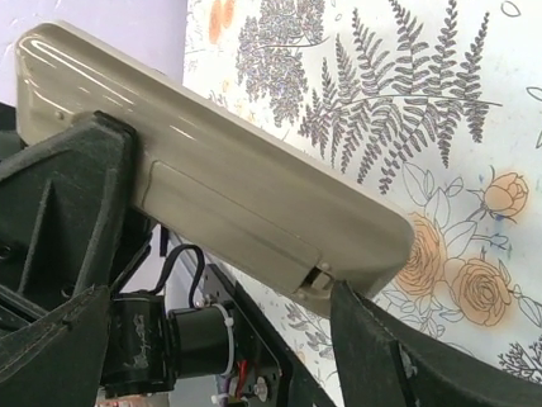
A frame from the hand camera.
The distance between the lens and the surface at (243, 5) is 437 millimetres.
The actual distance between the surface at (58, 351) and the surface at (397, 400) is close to 68 millimetres.
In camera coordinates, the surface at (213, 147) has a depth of 138 millimetres.
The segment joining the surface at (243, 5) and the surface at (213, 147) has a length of 336 millimetres.
